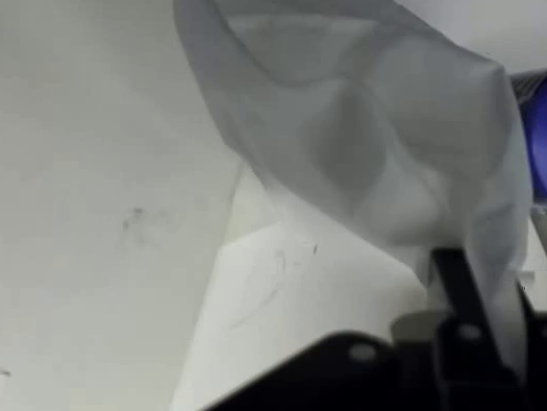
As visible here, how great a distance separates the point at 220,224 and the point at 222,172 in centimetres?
2.1

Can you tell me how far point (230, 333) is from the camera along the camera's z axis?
1.092ft

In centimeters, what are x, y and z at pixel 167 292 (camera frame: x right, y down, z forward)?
(-4.1, 3.4, 30.2)

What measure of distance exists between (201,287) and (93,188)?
56mm

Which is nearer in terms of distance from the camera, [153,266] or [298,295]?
[153,266]

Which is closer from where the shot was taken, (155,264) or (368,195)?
(368,195)

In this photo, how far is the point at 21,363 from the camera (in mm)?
292

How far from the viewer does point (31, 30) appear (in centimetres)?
28.3

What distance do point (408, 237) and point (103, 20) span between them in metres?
0.174

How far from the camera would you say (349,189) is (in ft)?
0.535

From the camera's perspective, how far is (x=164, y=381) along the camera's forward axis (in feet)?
1.003

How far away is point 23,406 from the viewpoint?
0.294 meters

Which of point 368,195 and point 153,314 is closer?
point 368,195

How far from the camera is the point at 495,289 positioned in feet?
0.472

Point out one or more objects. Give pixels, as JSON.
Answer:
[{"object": "tissue", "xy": [350, 88]}]

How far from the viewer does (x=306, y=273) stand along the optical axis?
347 millimetres

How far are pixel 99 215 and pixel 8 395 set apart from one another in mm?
75

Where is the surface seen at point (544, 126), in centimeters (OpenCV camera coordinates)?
(8.4, -2.5, 23.3)
